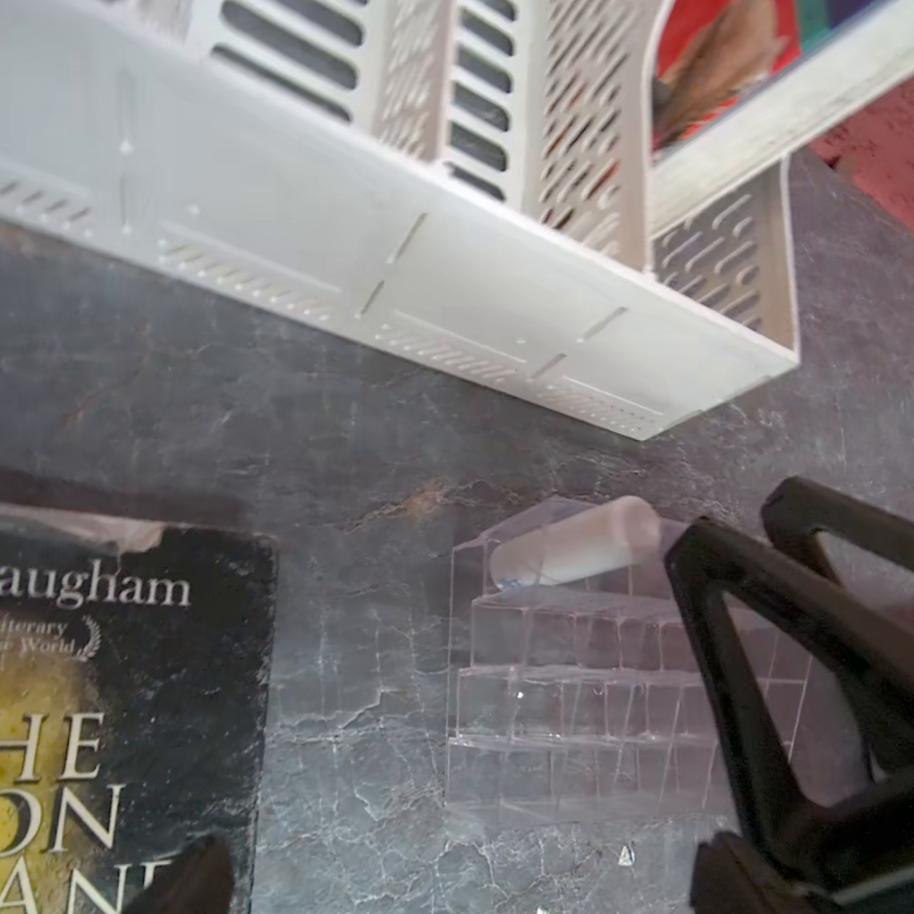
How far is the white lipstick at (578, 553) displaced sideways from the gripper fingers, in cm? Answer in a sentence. The horizontal offset in the image from the tool tip to the white lipstick at (578, 553) is 3.5 cm to the right.
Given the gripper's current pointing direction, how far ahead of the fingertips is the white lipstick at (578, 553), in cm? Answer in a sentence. In the gripper's forward direction, the gap from the tips to the white lipstick at (578, 553) measures 9.9 cm.
